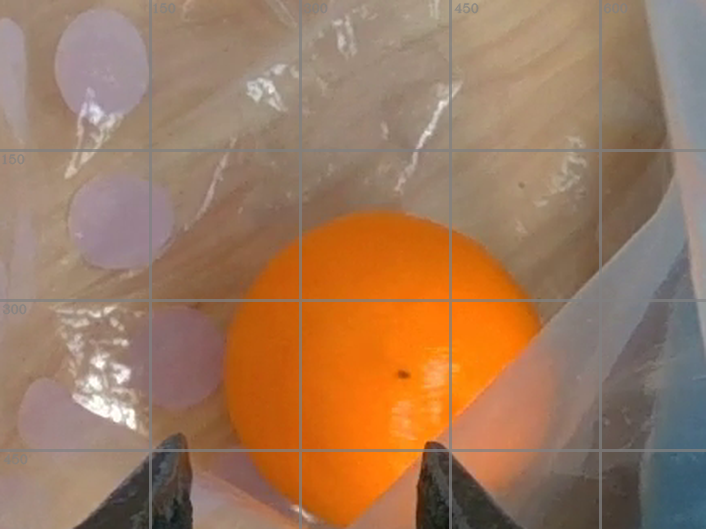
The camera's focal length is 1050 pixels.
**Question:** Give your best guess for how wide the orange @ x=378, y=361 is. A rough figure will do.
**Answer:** About 7 centimetres.

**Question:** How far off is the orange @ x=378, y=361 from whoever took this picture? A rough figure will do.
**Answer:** I'd estimate 22 centimetres.

